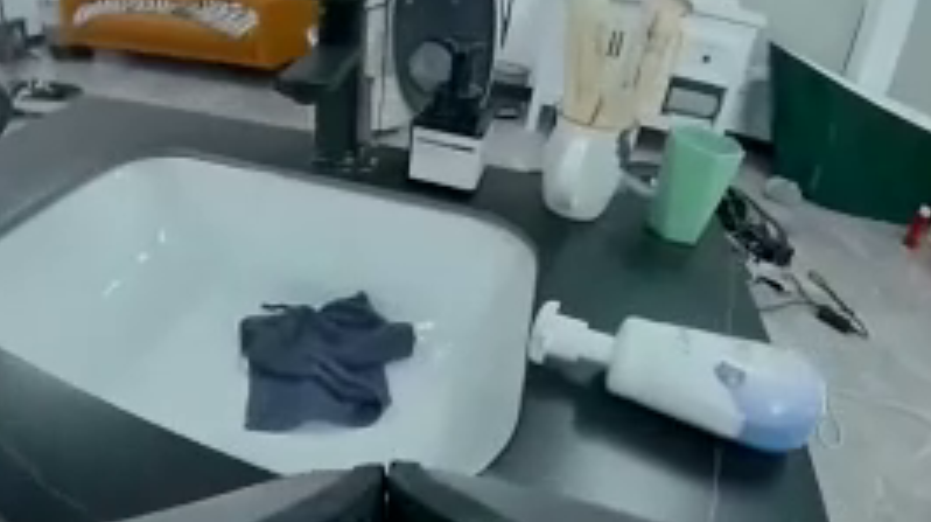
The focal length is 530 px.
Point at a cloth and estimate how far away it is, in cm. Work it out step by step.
Position in the image: (313, 362)
Edge pixels: (249, 370), (406, 357)
Size in the image = √((406 - 249)² + (370 - 357)²) = 158 px
Actual size ≈ 14.7 cm
Depth = focal length · actual size / size in the image = 530 · 14.7 / 158 = 49.3 cm
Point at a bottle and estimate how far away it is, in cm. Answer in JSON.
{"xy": [750, 394], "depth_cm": 24.3}
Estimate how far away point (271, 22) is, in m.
2.803
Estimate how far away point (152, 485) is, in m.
0.231
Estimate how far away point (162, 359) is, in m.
0.470
